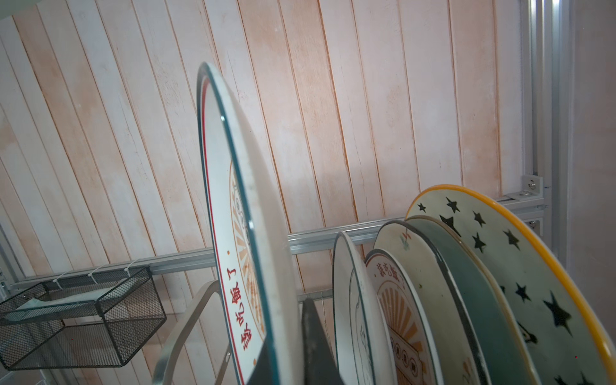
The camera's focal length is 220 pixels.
[request] For my depth test, please say which of pixel [399, 63] and pixel [103, 207] is the farther object.
[a] pixel [103, 207]
[b] pixel [399, 63]
[reply] a
[request] Which lies at a shorter distance from the camera: pixel [124, 192] or pixel [547, 268]?
[a] pixel [124, 192]
[b] pixel [547, 268]
[reply] b
[request] Estimate the distance from the camera to pixel [153, 96].
[a] 25 cm
[b] 7 cm
[c] 13 cm
[d] 45 cm
[reply] d
[request] Let me know whether pixel [73, 242] is farther from the camera than 130 cm.
[a] No
[b] Yes
[reply] a
[request] How far would I have to move to get from pixel [153, 96] to pixel [214, 13] in a straight line?
[a] 85 cm
[b] 20 cm
[c] 41 cm
[d] 10 cm
[reply] b
[request] what is distance between pixel [547, 268] and pixel [399, 63]
[a] 34 cm
[b] 65 cm
[c] 18 cm
[reply] a
